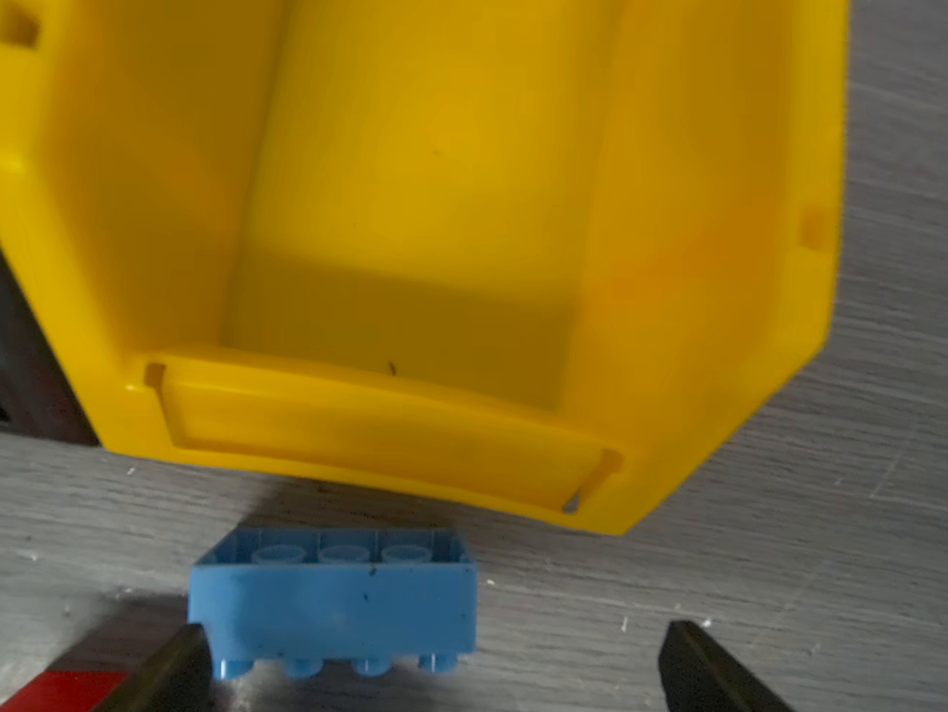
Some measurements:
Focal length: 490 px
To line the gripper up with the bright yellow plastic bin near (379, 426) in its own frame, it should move 1.5 cm to the left and 3.4 cm up.
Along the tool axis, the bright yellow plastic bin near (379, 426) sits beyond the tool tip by 2.1 cm.
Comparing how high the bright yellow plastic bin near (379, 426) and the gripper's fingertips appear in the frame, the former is higher.
